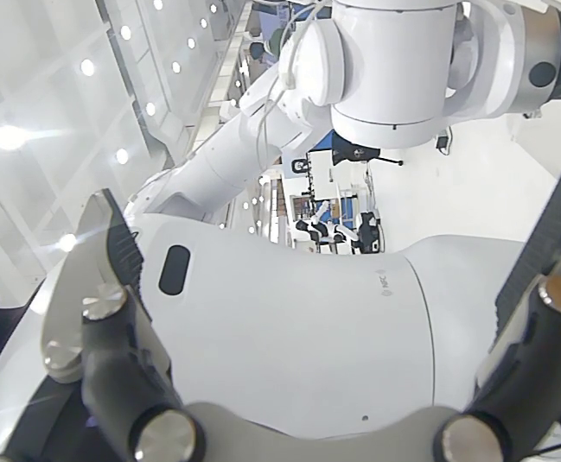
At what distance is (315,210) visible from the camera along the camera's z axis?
402.0 centimetres

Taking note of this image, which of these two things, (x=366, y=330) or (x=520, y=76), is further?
(x=366, y=330)

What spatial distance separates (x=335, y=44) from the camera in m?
0.234

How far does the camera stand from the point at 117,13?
551.7 centimetres

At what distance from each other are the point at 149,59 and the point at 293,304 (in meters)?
6.724

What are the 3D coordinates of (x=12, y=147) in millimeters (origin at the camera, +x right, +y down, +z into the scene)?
(-2658, -828, 4158)

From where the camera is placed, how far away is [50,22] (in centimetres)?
453.9

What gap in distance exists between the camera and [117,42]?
18.274ft

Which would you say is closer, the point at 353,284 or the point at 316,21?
the point at 316,21

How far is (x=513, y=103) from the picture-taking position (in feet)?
0.788

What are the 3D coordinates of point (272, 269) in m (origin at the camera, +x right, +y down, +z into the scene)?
(-0.003, 0.043, 0.483)

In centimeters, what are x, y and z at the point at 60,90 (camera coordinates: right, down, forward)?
(-250.9, -160.7, 468.0)

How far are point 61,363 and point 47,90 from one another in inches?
210.55

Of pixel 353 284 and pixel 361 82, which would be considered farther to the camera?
pixel 353 284

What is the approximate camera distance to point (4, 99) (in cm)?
402.8

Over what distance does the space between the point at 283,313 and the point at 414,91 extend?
0.276 meters

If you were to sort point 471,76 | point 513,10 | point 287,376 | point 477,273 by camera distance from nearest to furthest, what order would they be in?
point 513,10 → point 471,76 → point 287,376 → point 477,273

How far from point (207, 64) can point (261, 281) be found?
7657 millimetres

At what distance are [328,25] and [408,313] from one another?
1.053 feet

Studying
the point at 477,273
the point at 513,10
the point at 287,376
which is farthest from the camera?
the point at 477,273

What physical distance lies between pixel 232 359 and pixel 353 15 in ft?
1.035

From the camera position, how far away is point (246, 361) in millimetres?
410

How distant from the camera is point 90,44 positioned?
5.121 m
